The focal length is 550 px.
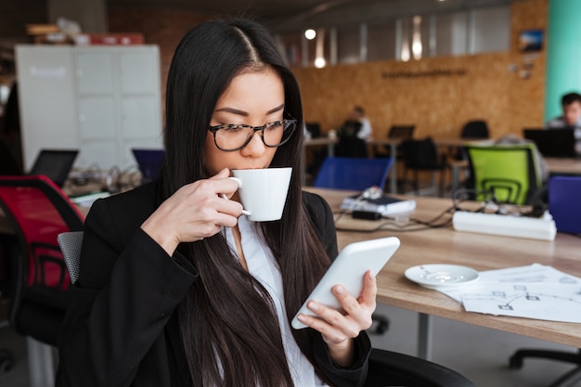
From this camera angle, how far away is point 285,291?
1.08m

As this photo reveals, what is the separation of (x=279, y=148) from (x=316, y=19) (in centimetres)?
1119

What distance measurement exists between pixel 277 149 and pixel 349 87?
417 inches

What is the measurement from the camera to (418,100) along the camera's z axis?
10.4m

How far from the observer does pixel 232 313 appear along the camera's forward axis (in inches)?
39.1

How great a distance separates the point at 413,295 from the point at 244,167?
20.3 inches

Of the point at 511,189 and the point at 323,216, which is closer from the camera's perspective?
the point at 323,216

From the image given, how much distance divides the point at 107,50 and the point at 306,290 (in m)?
6.44

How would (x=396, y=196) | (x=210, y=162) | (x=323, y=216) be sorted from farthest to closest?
(x=396, y=196) → (x=323, y=216) → (x=210, y=162)

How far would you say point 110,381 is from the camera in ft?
2.72

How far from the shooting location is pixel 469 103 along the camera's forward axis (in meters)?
9.78

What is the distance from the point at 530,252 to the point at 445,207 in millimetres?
790

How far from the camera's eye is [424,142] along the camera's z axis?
7613 millimetres

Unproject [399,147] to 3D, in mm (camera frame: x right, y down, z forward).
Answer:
(1796, -764, 9000)

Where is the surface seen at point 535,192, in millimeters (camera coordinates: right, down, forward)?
(1543, -6, 3449)

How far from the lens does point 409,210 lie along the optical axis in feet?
7.44

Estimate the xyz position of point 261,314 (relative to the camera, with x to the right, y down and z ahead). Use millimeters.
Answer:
(-55, 225, 1020)

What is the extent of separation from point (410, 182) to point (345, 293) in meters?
8.86

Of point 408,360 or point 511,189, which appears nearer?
point 408,360

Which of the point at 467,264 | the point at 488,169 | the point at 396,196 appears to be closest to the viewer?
the point at 467,264

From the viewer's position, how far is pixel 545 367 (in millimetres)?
2564

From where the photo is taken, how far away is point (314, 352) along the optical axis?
107 cm

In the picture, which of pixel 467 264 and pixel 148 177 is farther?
pixel 148 177
